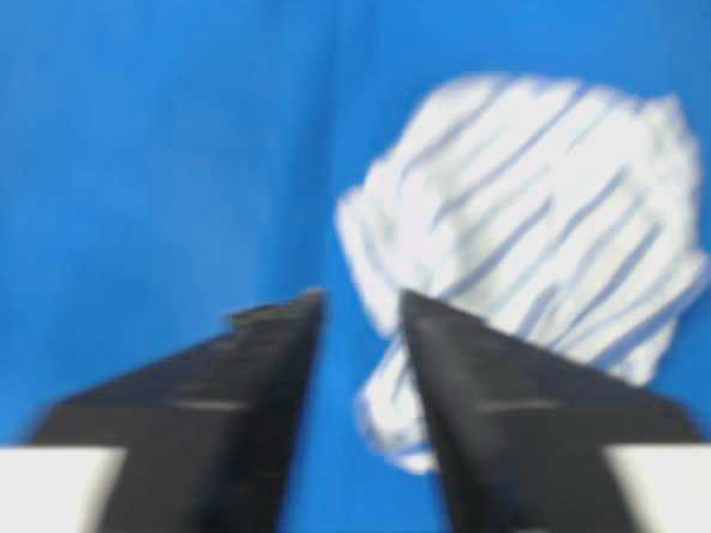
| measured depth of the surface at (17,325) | 34.8 centimeters. |
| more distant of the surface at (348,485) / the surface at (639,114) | The surface at (639,114). |
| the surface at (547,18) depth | 41.8 centimeters. |
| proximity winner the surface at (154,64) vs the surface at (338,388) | The surface at (338,388). |
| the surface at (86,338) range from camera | 34.2 centimeters. |
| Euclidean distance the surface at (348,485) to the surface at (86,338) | 13.3 centimeters. |
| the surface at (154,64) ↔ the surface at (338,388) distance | 21.4 centimeters. |
